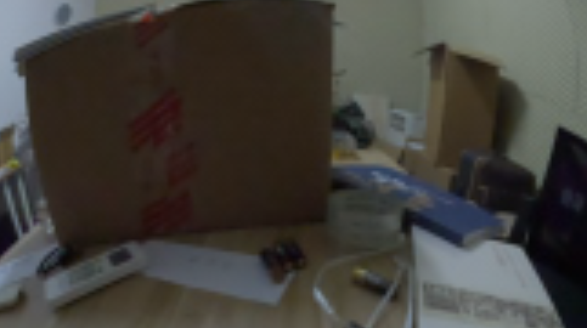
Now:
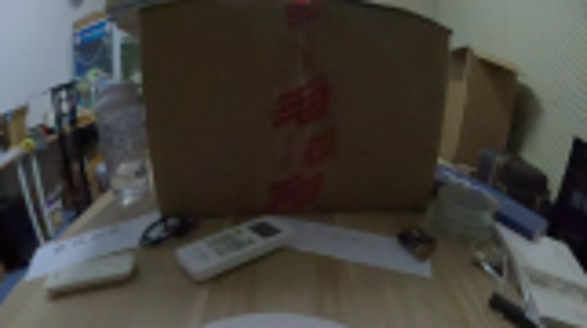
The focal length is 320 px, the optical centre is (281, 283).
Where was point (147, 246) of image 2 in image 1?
[40, 274]
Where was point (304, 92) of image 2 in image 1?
[156, 111]
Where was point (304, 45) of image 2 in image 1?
[151, 63]
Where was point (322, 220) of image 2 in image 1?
[193, 241]
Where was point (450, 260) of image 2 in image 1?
[319, 280]
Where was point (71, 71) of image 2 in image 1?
hidden
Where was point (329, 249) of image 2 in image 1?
[178, 274]
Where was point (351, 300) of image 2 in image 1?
out of view
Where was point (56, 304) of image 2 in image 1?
out of view
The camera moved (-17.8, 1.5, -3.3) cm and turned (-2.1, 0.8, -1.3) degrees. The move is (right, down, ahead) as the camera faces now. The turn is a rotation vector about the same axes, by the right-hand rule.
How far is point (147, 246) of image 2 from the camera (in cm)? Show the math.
Same point in image 1: (40, 274)
Lens distortion: too large to triangulate
Depth ≈ 38.5 cm
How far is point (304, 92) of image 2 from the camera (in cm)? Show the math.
Same point in image 1: (156, 111)
Lens distortion: too large to triangulate
Depth ≈ 34.4 cm
